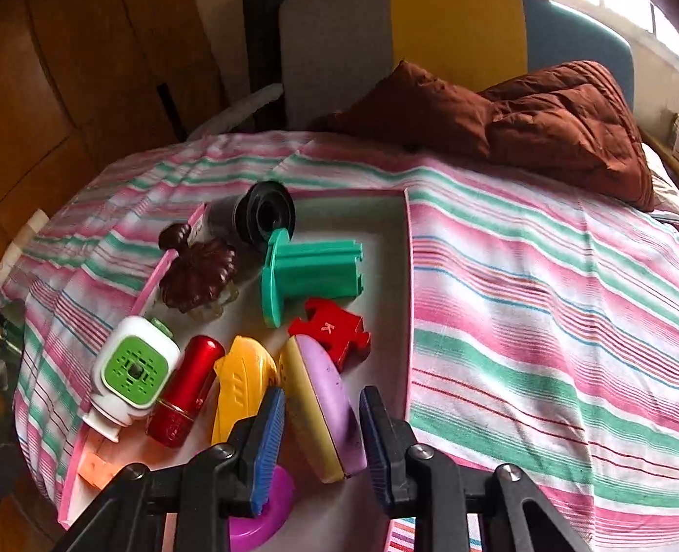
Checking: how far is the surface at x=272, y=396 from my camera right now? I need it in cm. About 10.5 centimeters.
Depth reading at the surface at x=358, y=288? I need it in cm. About 19.1 centimeters.
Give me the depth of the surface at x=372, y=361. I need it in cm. About 16.6 centimeters.
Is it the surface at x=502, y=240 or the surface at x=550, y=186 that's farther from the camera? The surface at x=550, y=186.
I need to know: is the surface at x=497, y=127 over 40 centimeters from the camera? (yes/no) No.
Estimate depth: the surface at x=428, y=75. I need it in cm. About 29.2 centimeters.
